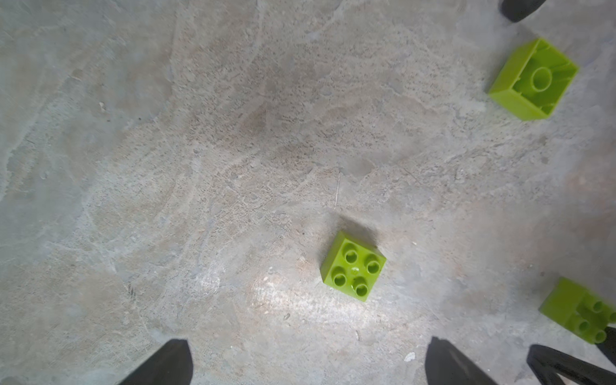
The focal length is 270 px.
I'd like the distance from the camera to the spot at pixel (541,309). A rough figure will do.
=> About 8 in
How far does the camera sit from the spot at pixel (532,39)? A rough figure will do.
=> About 7 in
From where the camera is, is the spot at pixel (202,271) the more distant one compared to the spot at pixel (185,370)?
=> Yep
